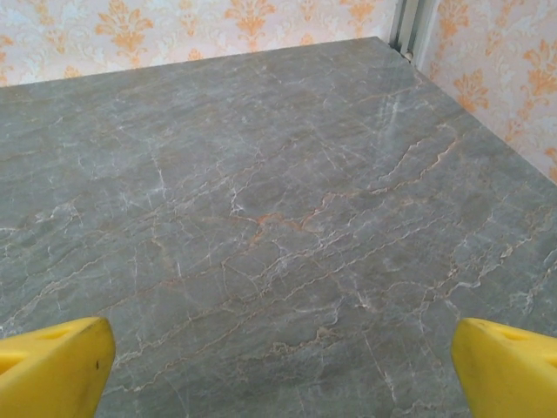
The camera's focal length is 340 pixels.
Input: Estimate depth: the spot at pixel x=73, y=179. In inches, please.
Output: 10.0 in.
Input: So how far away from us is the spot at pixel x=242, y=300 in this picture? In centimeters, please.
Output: 18.5 cm.
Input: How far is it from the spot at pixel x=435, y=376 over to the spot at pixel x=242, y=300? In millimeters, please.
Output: 101 mm.
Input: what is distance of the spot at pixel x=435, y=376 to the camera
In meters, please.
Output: 0.156 m.
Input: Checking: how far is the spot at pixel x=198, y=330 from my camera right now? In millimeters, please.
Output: 174 mm.
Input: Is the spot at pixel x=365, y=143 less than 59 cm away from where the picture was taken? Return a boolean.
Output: True
